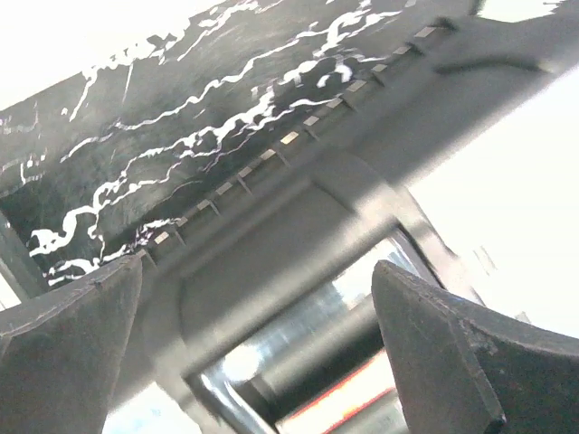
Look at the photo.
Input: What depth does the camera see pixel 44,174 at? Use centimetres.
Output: Roughly 33.7 centimetres from the viewpoint.
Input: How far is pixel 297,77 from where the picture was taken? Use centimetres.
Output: It's about 35.2 centimetres away.
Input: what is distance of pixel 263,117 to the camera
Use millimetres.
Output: The depth is 355 millimetres.
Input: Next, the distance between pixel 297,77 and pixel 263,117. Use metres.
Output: Roughly 0.046 metres.
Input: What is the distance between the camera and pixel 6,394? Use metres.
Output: That's 0.069 metres.
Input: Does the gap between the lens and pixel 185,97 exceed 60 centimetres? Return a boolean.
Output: false
